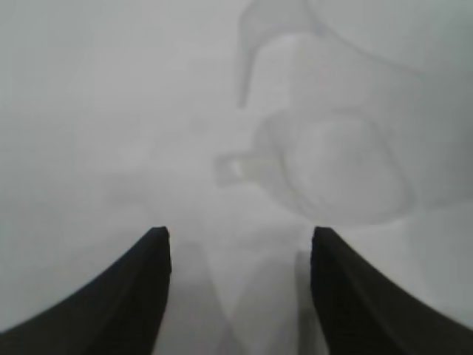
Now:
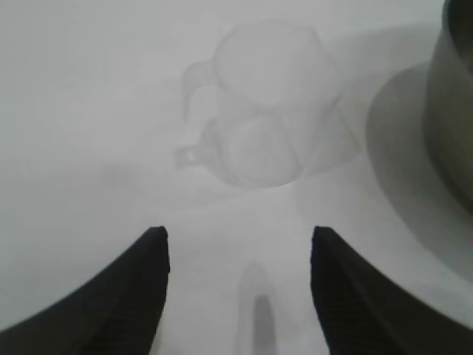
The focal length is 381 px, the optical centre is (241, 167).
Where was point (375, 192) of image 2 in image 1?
out of view
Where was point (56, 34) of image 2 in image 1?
[68, 9]
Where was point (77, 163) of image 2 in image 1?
[67, 177]
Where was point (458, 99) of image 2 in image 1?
out of view
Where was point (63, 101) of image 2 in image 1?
[61, 90]
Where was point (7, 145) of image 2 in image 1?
out of view
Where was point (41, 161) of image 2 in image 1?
[14, 171]
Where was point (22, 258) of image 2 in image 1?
out of view
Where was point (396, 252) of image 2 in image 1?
out of view
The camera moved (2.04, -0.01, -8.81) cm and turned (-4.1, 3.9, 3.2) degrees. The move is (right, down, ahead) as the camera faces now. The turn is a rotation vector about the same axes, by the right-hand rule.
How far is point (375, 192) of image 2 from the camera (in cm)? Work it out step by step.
Match in image 1: out of view, so can't triangulate
Depth ≈ 24.1 cm
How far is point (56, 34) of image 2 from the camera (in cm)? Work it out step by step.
Match in image 1: (68, 9)
Lens distortion: small
Corrected for the turn = (68, 9) rotated by (4.1, -3.9, -3.2) degrees = (19, -19)
Shift in y = -19 - 34 = -53 px
Pixels from centre = -19 - 167 = -186 px
Depth = (focal length · move down - pixels from centre · move ahead) / shift = (381 · (-0.01) - (-186) · (-8.81)) / (-53) = (-3.81 - 1638.66) / (-53) = -1642.47 / (-53) = 31.0 cm
